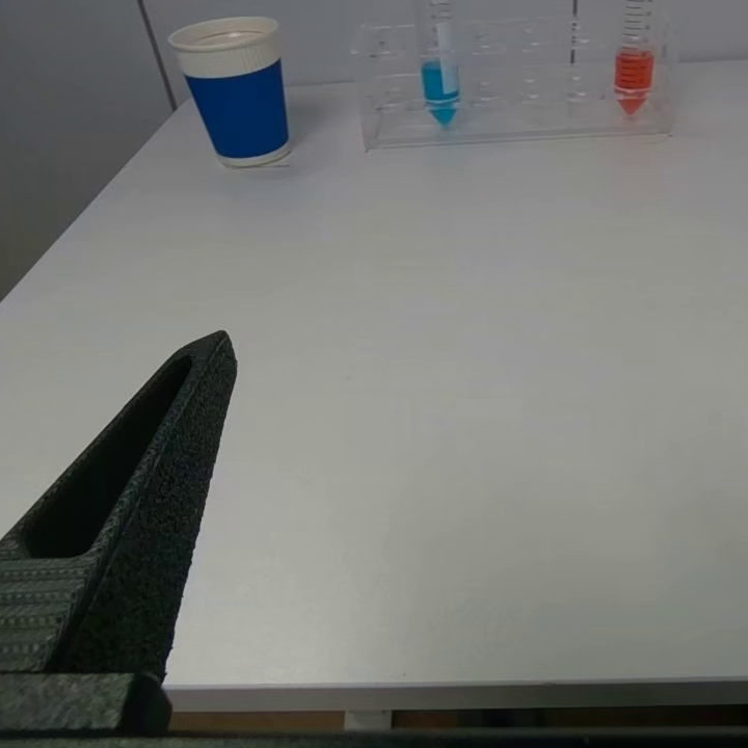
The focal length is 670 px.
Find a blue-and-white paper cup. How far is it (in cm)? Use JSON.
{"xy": [228, 48], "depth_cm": 46.3}
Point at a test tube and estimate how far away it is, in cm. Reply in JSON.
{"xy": [439, 71], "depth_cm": 51.5}
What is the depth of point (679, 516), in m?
0.251
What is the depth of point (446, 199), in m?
0.460
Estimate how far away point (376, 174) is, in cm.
50.2
